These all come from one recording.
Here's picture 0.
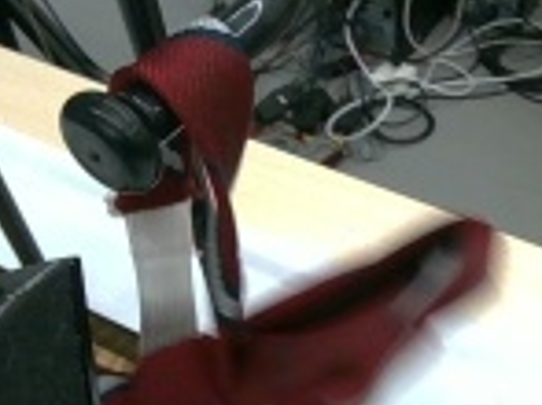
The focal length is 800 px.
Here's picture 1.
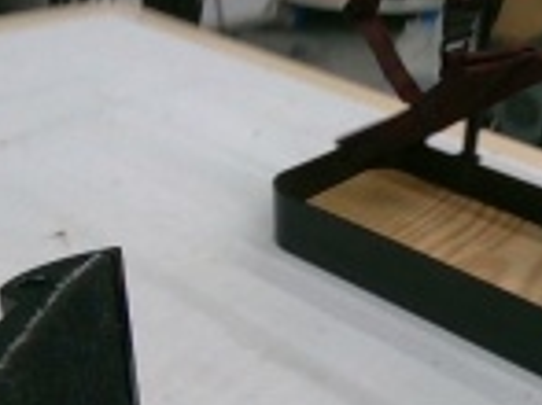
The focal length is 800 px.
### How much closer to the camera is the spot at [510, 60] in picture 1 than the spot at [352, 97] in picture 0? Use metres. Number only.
1.153

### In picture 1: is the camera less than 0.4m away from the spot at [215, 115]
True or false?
false

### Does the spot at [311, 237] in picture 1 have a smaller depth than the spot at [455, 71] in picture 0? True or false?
true

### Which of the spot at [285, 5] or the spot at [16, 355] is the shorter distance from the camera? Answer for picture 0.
spot at [16, 355]

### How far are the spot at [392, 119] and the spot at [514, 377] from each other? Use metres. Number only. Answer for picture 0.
1.235

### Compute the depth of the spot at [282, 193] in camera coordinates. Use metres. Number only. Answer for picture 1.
0.370

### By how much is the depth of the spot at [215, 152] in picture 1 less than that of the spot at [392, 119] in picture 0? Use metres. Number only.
1.015

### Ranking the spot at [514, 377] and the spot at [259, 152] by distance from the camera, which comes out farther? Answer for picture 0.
spot at [259, 152]

